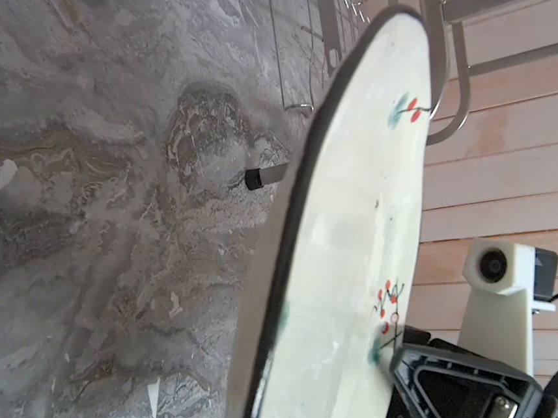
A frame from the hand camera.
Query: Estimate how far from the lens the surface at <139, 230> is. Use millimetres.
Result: 234 millimetres from the camera.
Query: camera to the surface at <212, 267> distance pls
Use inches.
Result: The depth is 11.5 inches.
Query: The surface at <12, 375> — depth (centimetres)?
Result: I'd say 16.2 centimetres.
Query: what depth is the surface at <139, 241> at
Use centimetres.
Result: Somewhere near 23.3 centimetres.
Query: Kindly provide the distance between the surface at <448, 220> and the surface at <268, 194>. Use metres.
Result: Estimated: 0.466 metres.
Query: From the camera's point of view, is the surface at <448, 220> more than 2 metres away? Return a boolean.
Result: False
